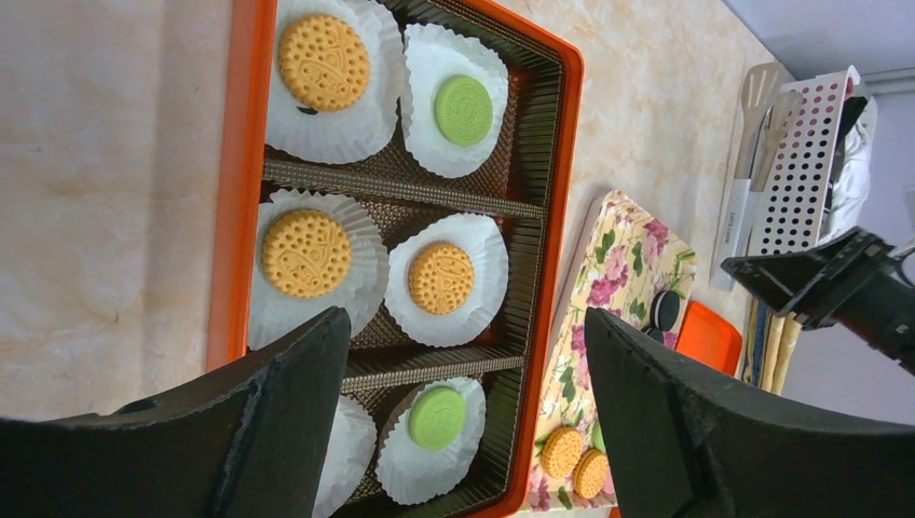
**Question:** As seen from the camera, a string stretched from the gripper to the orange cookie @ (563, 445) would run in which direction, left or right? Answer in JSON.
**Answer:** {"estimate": "right"}

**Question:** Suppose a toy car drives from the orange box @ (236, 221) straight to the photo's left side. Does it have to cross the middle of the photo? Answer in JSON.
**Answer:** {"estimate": "no"}

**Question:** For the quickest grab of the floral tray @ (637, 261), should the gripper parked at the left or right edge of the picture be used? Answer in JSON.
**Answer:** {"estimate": "right"}

